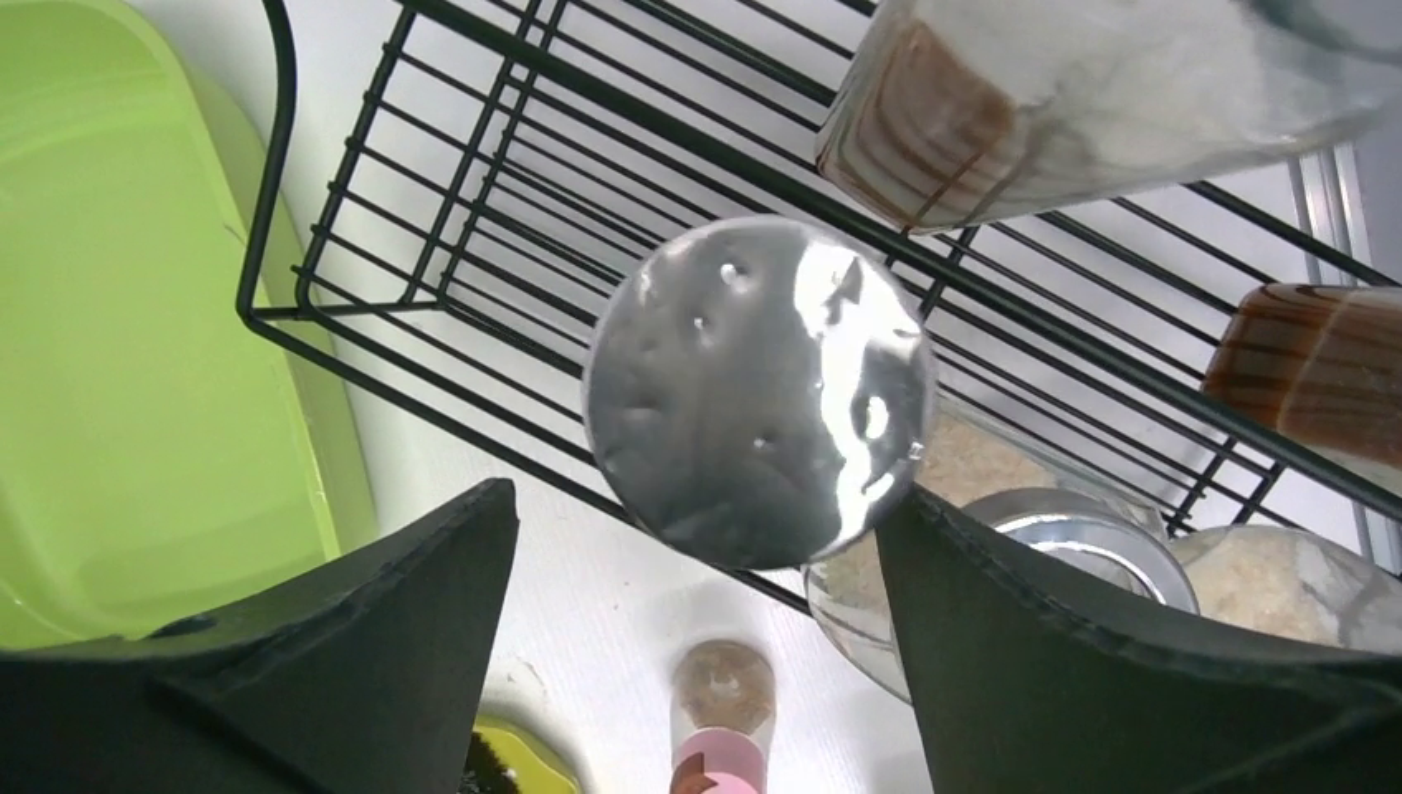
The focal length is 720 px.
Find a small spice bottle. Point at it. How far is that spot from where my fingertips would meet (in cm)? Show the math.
Where the fingertips would meet: at (696, 489), depth ≈ 14.9 cm
Small spice bottle: at (723, 682), depth ≈ 41.7 cm
Forward = object depth − fingertip depth = 41.7 − 14.9 = 26.8 cm
Right of the fingertips ≈ 1.4 cm
Down from the fingertips ≈ 14.6 cm
Total distance = √(forward² + right² + down²) = √(26.8² + 1.4² + 14.6²) = 30.6 cm
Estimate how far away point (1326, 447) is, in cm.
19.9
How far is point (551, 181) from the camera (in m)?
0.39
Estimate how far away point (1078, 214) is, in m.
0.38
